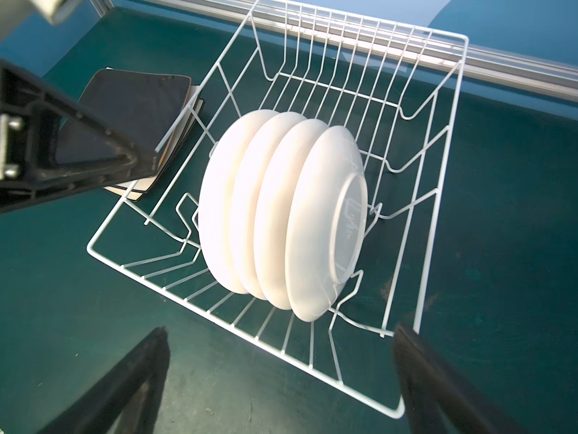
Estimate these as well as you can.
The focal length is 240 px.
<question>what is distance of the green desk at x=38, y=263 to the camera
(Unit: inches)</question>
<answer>14.2 in</answer>
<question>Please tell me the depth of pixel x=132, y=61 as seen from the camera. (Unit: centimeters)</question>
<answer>50.4 cm</answer>
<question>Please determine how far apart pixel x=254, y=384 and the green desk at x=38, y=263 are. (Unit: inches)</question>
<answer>14.6 in</answer>
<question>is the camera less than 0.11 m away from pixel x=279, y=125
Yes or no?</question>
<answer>No</answer>
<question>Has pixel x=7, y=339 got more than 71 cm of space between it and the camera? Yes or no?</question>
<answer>No</answer>
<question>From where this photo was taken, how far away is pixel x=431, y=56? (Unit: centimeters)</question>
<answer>39.2 cm</answer>
